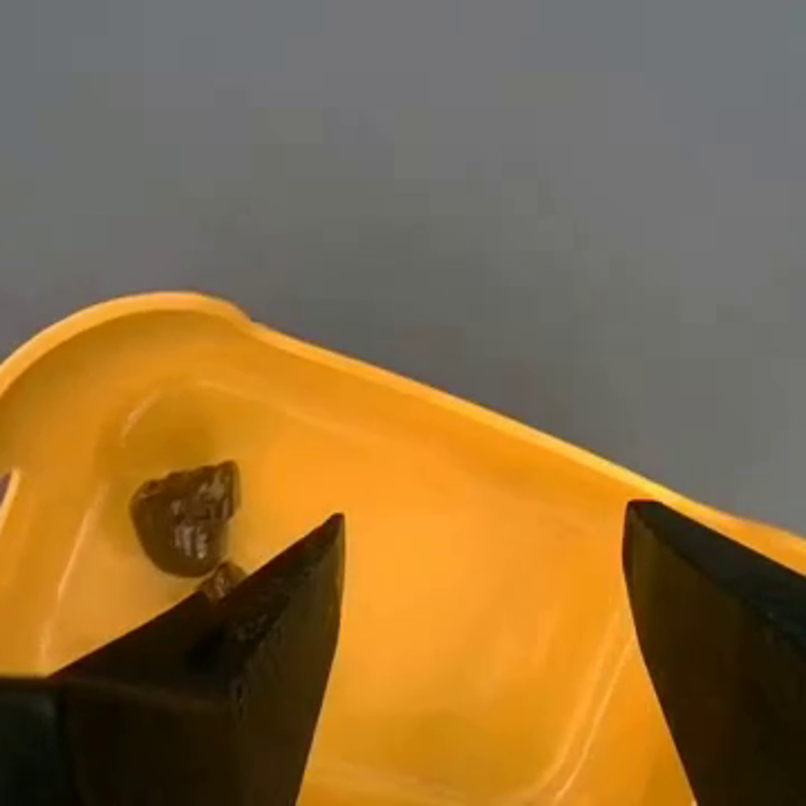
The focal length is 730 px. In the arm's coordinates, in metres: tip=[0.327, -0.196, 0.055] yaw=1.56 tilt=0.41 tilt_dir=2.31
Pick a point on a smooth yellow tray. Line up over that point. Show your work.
Smooth yellow tray: at (417, 480)
Spot straight below the gripper: (371, 478)
Error right in the image ≈ 0.011 m
Error up in the image ≈ -0.002 m
Image right, in the arm's axes = (cos(yaw), sin(yaw)) = (cos(1.56), sin(1.56)) = (0.011, 1.000)
Image up, in the arm's axes = (-sin(yaw), cos(yaw)) = (-1.000, 0.011)
Move = error right * image right + error up * image up = 0.011 * (0.011, 1.000) + (-0.002) * (-1.000, 0.011) = (0.002, 0.011) m
Goal = tip + move = (0.327, -0.196) + (0.002, 0.011) = (0.329, -0.185) m
Distance to move = sqrt(0.002^2 + 0.011^2) = 0.011 m
Lined up already (within 0.02 m)? 0.011 < 0.02, so yes
